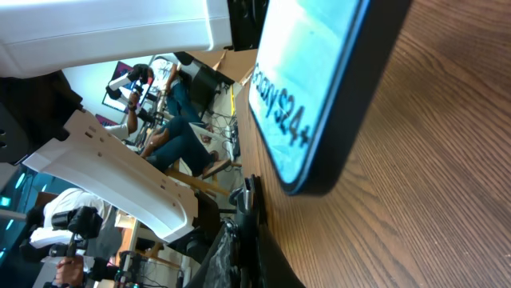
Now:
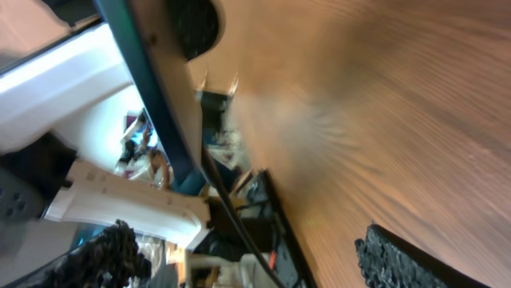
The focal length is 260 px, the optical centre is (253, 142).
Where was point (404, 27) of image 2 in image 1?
[468, 96]
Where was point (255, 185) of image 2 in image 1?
[243, 189]
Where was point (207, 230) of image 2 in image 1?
[192, 228]
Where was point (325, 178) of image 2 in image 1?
[327, 212]
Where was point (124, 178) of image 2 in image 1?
[123, 146]
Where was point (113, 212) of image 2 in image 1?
[102, 180]
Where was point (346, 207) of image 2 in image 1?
[343, 250]
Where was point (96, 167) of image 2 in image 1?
[97, 126]
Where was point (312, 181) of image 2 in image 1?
[311, 209]
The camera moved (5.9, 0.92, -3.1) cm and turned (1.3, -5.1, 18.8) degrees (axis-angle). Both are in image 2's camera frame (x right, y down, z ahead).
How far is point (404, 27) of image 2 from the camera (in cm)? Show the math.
In image 1: (468, 96)
Lens distortion: small
With the camera's turn undone = (468, 96) rotated by (-1.3, 5.1, -18.8) degrees = (480, 23)
Parallax in x = 480 - 404 = 76 px
Pixels from centre = 480 - 253 = 227 px
Depth = (focal length * move right - pixels from centre * move ahead) / parallax = (260 * 5.9 - 227 * (-3.1)) / 76 = (1534 - (-703.7)) / 76 = 2237.7 / 76 = 29.4 cm
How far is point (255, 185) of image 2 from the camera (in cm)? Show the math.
In image 1: (243, 189)
Lens distortion: small
With the camera's turn undone = (243, 189) rotated by (-1.3, 5.1, -18.8) degrees = (283, 192)
Parallax in x = 283 - 255 = 28 px
Pixels from centre = 283 - 253 = 30 px
Depth = (focal length * move right - pixels from centre * move ahead) / parallax = (260 * 5.9 - 30 * (-3.1)) / 28 = (1534 - (-93)) / 28 = 1627 / 28 = 58.1 cm
